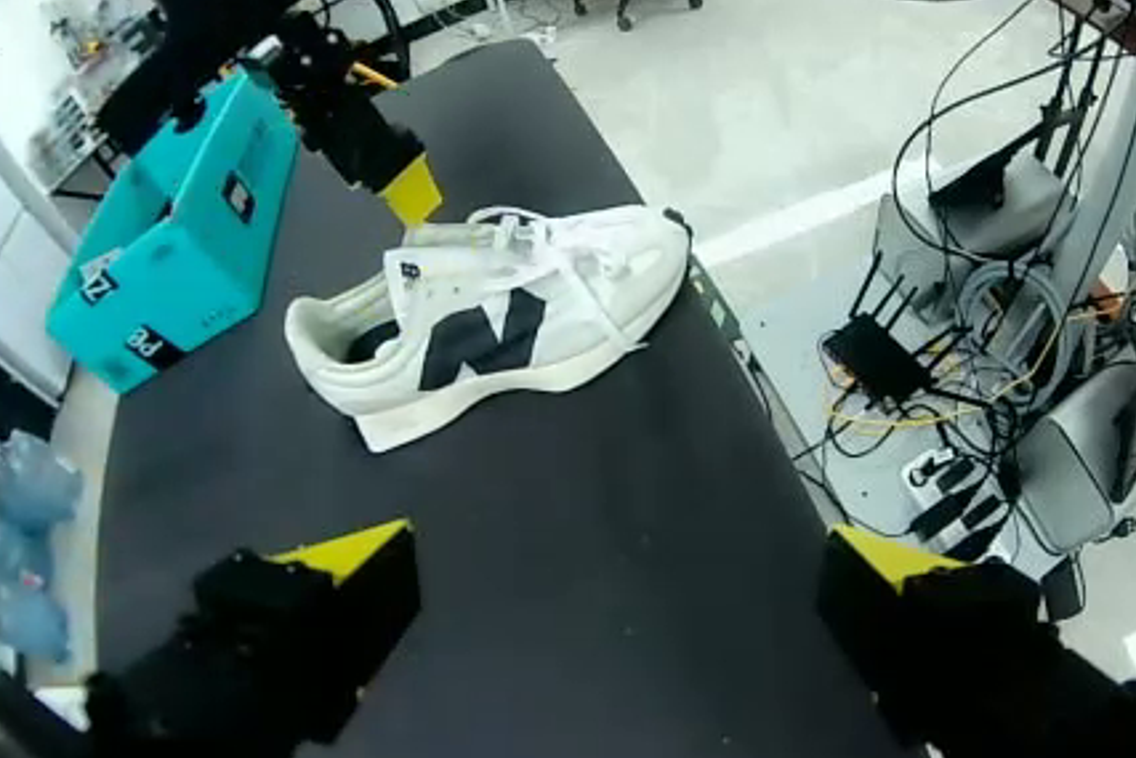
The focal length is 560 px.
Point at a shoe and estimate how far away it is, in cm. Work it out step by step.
Location: (520, 299)
Edges: (467, 225), (522, 389)
Size in pixels = √((522 − 467)² + (389 − 225)²) = 173 px
True size ≈ 11.9 cm
Distance from the camera = focal length × true size / size in pixels = 560 × 11.9 / 173 = 38.5 cm
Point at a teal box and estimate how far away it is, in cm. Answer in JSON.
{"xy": [176, 251], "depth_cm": 43.0}
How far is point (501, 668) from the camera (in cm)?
28.9
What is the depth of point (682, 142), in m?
1.765
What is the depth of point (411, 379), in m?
0.352
